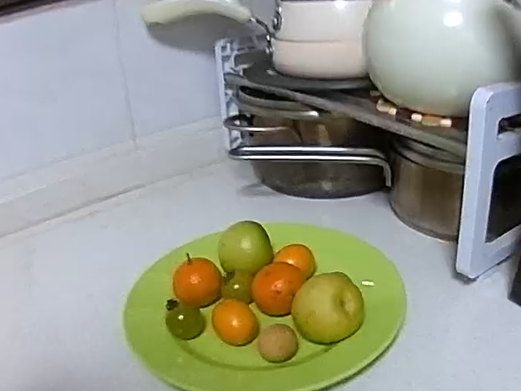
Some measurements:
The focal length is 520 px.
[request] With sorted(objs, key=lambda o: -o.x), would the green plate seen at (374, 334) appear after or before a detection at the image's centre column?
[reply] before
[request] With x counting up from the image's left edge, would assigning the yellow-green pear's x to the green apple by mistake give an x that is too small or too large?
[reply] too large
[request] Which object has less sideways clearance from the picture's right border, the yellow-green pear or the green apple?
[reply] the yellow-green pear
